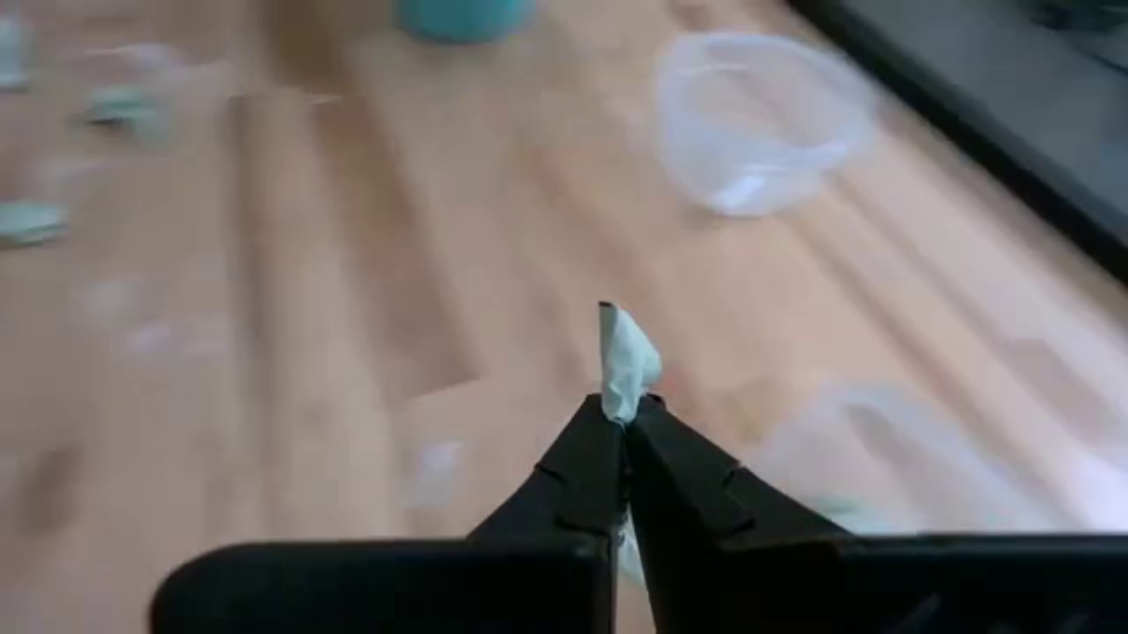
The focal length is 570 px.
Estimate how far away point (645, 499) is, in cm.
8.5
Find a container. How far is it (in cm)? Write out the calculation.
Position in the image: (765, 103)
Endpoints: (764, 36), (764, 212)
Apparent span = 212 - 36 = 176 px
True span ≈ 9.8 cm
Distance = focal length · true span / apparent span = 570 · 9.8 / 176 = 31.7 cm
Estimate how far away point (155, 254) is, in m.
0.259
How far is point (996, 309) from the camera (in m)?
0.276
